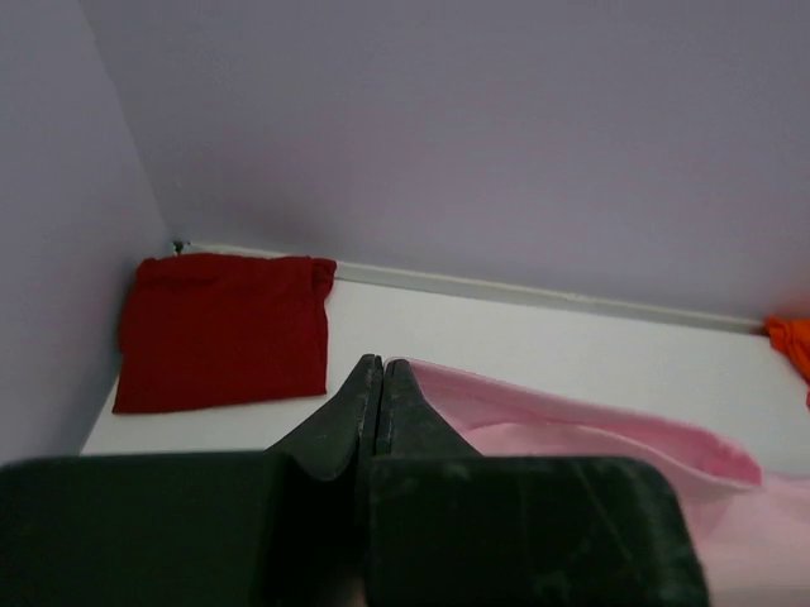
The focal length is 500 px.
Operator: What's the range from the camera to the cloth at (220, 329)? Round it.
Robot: 62 cm
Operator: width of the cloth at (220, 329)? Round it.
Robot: 25 cm
